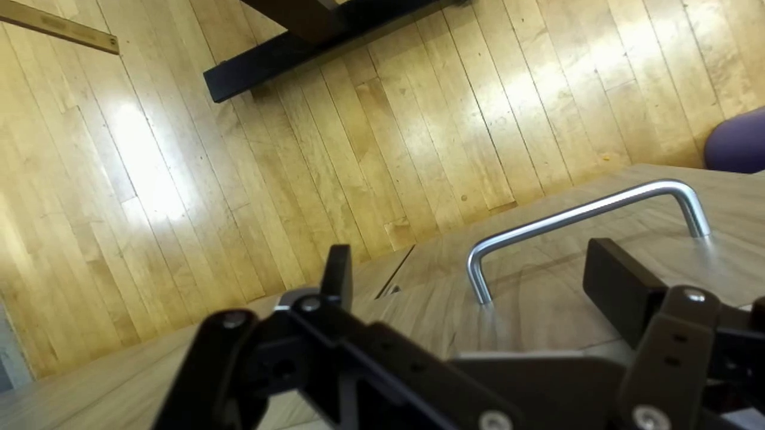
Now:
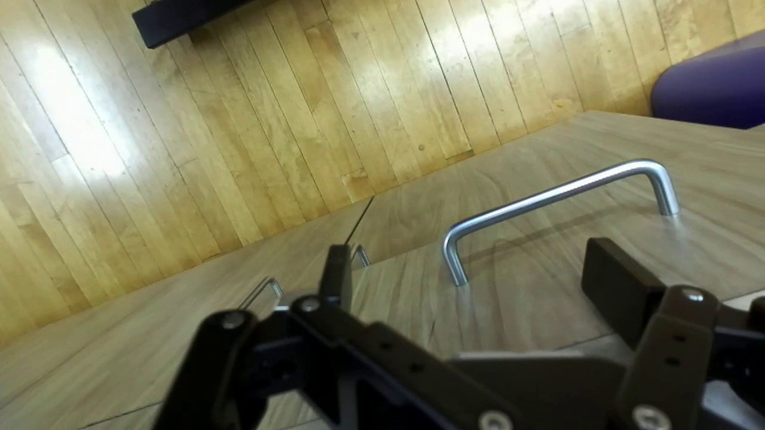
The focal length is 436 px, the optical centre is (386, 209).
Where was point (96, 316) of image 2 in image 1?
[144, 351]
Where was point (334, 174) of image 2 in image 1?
[378, 221]
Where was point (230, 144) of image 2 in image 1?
[280, 191]
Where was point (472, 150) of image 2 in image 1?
[515, 202]
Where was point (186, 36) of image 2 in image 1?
[248, 92]
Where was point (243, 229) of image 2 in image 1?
[288, 273]
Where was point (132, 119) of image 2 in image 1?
[195, 166]
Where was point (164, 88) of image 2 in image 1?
[225, 138]
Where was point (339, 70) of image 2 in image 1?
[386, 123]
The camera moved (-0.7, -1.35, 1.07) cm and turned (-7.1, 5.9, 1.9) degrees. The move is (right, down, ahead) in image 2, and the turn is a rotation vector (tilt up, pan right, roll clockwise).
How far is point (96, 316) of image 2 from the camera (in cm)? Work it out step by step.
Same point in image 1: (144, 351)
Lens distortion: small
Without the rotation = (144, 351) rotated by (7.1, -5.9, -1.9) degrees = (95, 309)
Parallax in y = 309 - 316 = -7 px, too small to triangulate
Depth by eye ~ 89.8 cm
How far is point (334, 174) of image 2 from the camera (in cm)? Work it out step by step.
Same point in image 1: (378, 221)
Lens distortion: small
Without the rotation = (378, 221) rotated by (7.1, -5.9, -1.9) degrees = (332, 168)
Parallax in y = 168 - 174 = -6 px, too small to triangulate
Depth by eye ~ 97.4 cm
